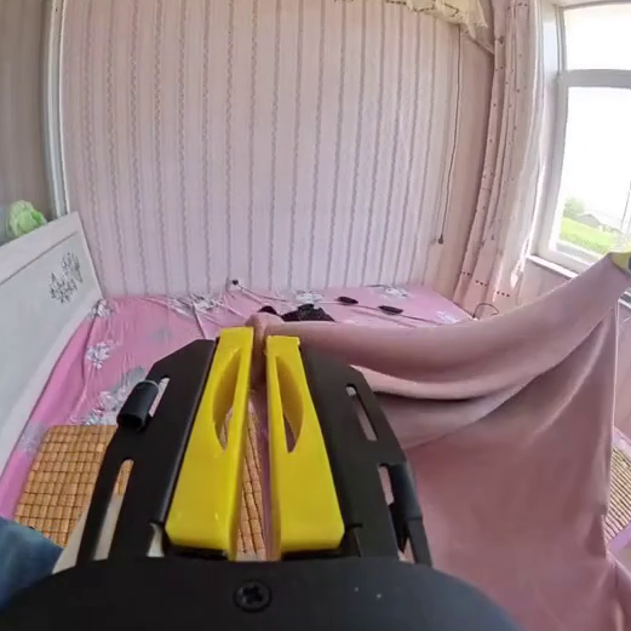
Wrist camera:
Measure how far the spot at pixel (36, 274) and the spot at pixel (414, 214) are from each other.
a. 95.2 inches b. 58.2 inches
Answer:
a. 95.2 inches
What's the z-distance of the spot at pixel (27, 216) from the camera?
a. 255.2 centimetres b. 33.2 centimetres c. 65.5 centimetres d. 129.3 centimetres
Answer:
d. 129.3 centimetres
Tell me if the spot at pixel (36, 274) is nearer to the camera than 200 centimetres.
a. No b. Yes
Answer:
b. Yes
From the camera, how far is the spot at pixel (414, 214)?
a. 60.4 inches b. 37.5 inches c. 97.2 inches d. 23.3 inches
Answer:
c. 97.2 inches
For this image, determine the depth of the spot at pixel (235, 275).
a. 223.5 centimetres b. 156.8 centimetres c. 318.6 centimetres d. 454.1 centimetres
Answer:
a. 223.5 centimetres
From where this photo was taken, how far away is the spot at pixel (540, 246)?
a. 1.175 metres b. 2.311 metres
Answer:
b. 2.311 metres
